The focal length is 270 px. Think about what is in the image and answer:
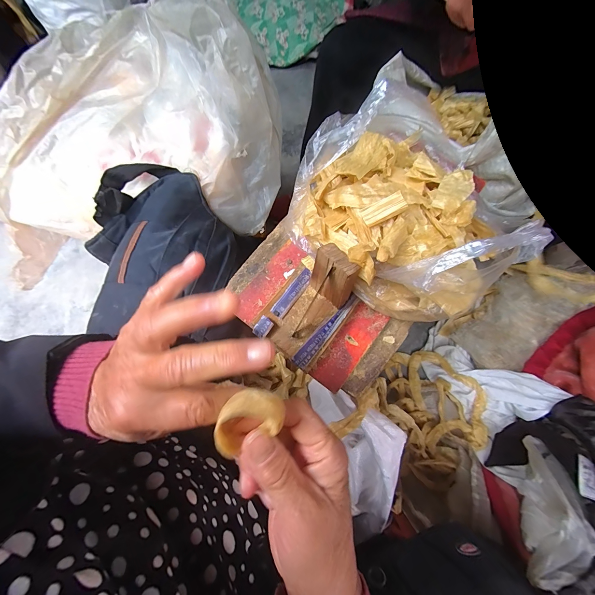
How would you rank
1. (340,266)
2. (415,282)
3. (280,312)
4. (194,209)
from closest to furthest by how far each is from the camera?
1. (415,282)
2. (340,266)
3. (280,312)
4. (194,209)

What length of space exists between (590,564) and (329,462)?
0.561 meters

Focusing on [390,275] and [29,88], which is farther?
[29,88]

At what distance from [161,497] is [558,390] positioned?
0.736 m

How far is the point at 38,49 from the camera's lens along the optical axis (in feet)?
1.586

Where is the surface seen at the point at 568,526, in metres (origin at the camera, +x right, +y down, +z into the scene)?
(0.403, 0.341, 0.405)

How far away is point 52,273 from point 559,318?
1370 millimetres

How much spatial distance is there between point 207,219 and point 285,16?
43.93 inches

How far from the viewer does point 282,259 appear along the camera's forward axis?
14.38 inches

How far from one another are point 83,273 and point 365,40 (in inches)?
38.52

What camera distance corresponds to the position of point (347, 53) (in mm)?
520

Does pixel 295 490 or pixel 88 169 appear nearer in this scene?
pixel 295 490

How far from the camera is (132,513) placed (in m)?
0.205

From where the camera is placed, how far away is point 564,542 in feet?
1.310

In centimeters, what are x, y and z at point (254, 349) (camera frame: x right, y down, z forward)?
(-2.3, 2.8, 14.3)

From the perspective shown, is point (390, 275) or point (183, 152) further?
point (183, 152)

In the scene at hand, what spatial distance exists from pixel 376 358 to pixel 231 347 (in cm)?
24.2

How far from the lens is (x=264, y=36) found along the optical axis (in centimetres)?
105.9

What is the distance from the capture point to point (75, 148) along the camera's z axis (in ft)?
1.436

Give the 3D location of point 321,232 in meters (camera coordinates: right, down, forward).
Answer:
(0.026, -0.070, 0.292)

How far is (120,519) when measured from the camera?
199mm

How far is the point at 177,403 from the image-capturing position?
16.1 cm

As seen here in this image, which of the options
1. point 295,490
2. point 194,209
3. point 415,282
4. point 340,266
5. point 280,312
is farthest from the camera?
point 194,209
